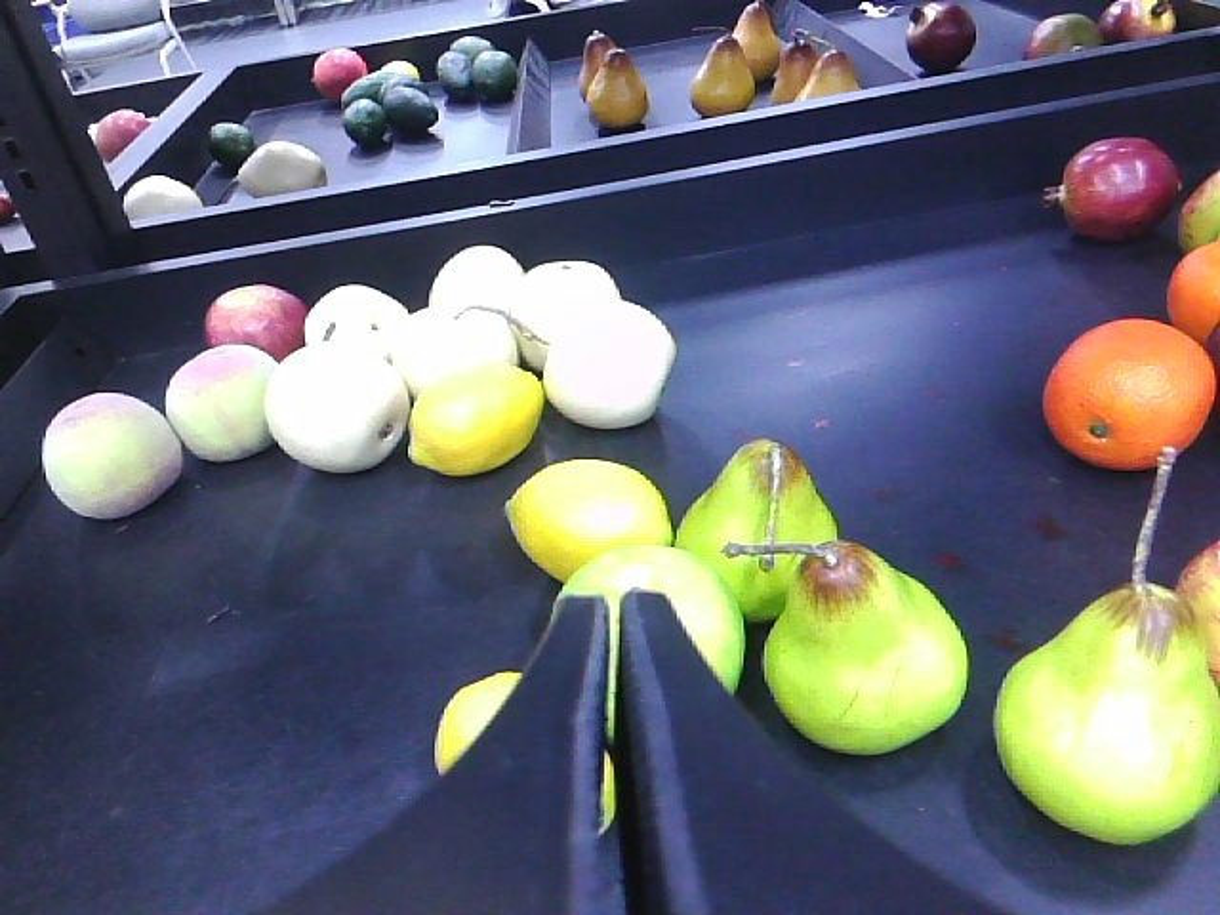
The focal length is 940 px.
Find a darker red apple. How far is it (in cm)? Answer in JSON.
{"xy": [1119, 185], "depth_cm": 68.7}
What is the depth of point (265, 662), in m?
0.479
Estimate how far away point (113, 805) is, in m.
0.415
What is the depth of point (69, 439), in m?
0.575
